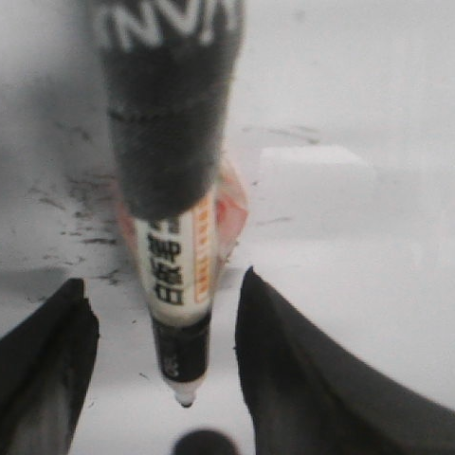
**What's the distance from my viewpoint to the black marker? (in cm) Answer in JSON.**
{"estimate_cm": 5.6}

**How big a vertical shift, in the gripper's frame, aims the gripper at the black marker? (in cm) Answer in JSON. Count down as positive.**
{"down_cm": -7.0}

